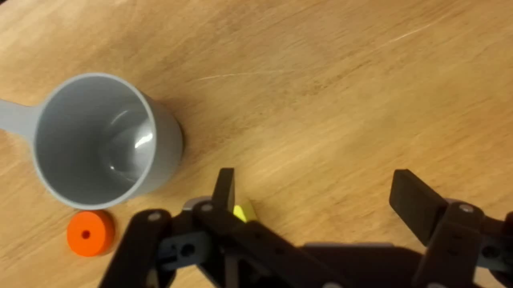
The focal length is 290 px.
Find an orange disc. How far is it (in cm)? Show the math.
Pixel: (91, 224)
Endpoints: (67, 233), (114, 233)
Size in the image = 114 - 67 = 47 px
True size ~ 3.7 cm
Depth = focal length * true size / size in the image = 290 * 3.7 / 47 = 22.8 cm
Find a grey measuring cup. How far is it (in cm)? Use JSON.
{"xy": [102, 135], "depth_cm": 23.6}
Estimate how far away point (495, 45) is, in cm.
20.1
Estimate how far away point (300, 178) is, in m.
0.216
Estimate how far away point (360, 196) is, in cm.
20.8
